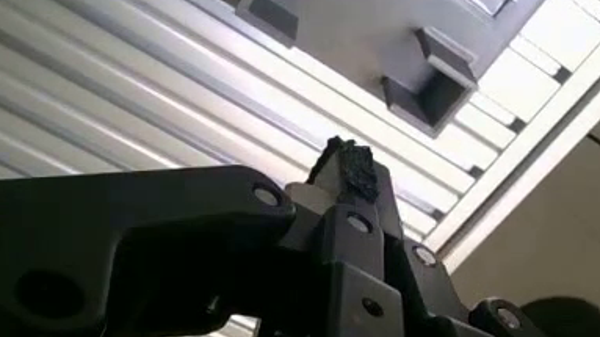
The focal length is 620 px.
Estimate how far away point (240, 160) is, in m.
0.391
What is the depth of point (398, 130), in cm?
38.5
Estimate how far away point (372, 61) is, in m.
0.352
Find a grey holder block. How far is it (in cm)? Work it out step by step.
Location: (426, 80)
Opposite edges: (397, 114), (452, 47)
Size in pixels = sqrt((452 - 397)^2 + (114 - 47)^2) = 87 px
True size: about 4.8 cm
Distance from the camera = focal length * true size / size in pixels = 620 * 4.8 / 87 = 34.2 cm
